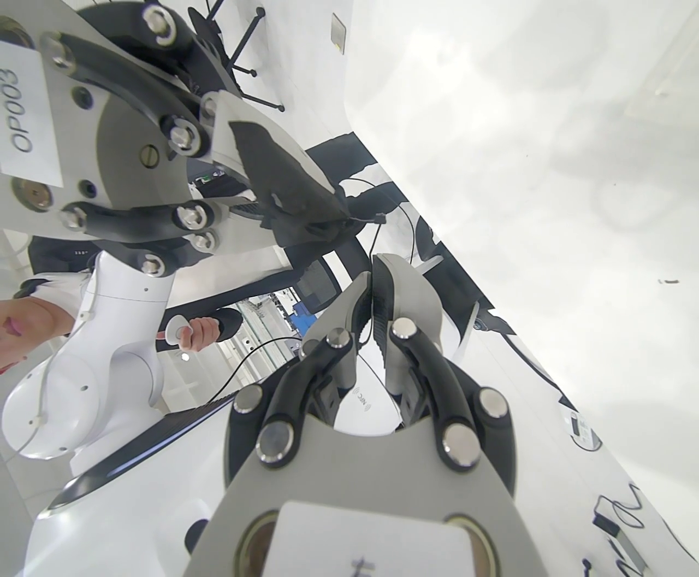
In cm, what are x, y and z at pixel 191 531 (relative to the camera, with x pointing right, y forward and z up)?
(-19.2, 26.0, -28.2)

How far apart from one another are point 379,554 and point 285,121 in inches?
113.58

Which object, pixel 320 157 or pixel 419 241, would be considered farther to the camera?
pixel 419 241

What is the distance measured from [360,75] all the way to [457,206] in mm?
254

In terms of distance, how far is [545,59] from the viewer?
203 mm

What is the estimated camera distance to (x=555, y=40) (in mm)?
193

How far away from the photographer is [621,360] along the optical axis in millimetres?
279

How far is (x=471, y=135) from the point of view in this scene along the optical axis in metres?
0.286

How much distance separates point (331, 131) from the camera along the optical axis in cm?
180.2

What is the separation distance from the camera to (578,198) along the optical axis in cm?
23.4

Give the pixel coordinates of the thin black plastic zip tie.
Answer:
(377, 218)

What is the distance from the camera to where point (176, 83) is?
8.5 cm

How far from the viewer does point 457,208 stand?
35.7cm

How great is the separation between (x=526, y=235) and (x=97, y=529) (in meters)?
0.567

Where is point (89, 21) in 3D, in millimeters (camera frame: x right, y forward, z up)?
(-84, 71, 74)

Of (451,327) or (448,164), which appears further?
(451,327)

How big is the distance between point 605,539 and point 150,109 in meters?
3.003

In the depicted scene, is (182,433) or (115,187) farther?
(182,433)
